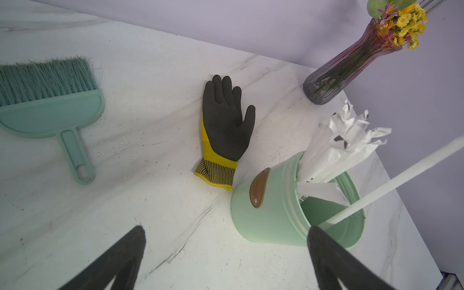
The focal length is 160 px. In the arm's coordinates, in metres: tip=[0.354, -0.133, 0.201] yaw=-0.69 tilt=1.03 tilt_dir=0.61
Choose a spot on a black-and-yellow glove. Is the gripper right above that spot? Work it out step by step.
Black-and-yellow glove: pixel (226, 132)
Spot straight below the gripper: (179, 237)
Gap right in the picture ≈ 0.064 m
Gap up in the picture ≈ 0.174 m
Picture right, in the arm's axes = (cos(yaw), sin(yaw)) = (cos(-0.69), sin(-0.69)) = (0.771, -0.637)
Picture up, in the arm's axes = (-sin(yaw), cos(yaw)) = (0.637, 0.771)
Move = gap right * picture right + gap up * picture up = 0.064 * (0.771, -0.637) + 0.174 * (0.637, 0.771) = (0.160, 0.093) m
Goal = tip + move = (0.354, -0.133) + (0.160, 0.093) = (0.514, -0.040) m
Distance to move = sqrt(0.160^2 + 0.093^2) = 0.185 m
Lined up (within 0.02 m)? 0.185 >= 0.02, so no
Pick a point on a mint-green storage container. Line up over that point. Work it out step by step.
Mint-green storage container: pixel (279, 222)
Spot straight below the gripper: (179, 237)
Gap right in the picture ≈ 0.094 m
Gap up in the picture ≈ 0.012 m
Picture right, in the arm's axes = (cos(yaw), sin(yaw)) = (cos(-0.69), sin(-0.69)) = (0.771, -0.637)
Picture up, in the arm's axes = (-sin(yaw), cos(yaw)) = (0.637, 0.771)
Move = gap right * picture right + gap up * picture up = 0.094 * (0.771, -0.637) + 0.012 * (0.637, 0.771) = (0.080, -0.051) m
Goal = tip + move = (0.354, -0.133) + (0.080, -0.051) = (0.434, -0.184) m
Distance to move = sqrt(0.080^2 + (-0.051)^2) = 0.095 m
Already lined up (within 0.02 m)? 0.095 >= 0.02, so no
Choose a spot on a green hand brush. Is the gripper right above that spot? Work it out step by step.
Green hand brush: pixel (52, 102)
Spot straight below the gripper: (179, 237)
Gap right in the picture ≈ -0.203 m
Gap up in the picture ≈ 0.160 m
Picture right, in the arm's axes = (cos(yaw), sin(yaw)) = (cos(-0.69), sin(-0.69)) = (0.771, -0.637)
Picture up, in the arm's axes = (-sin(yaw), cos(yaw)) = (0.637, 0.771)
Move = gap right * picture right + gap up * picture up = -0.203 * (0.771, -0.637) + 0.160 * (0.637, 0.771) = (-0.055, 0.253) m
Goal = tip + move = (0.354, -0.133) + (-0.055, 0.253) = (0.299, 0.120) m
Distance to move = sqrt((-0.055)^2 + 0.253^2) = 0.259 m
Lined up (within 0.02 m)? 0.259 >= 0.02, so no
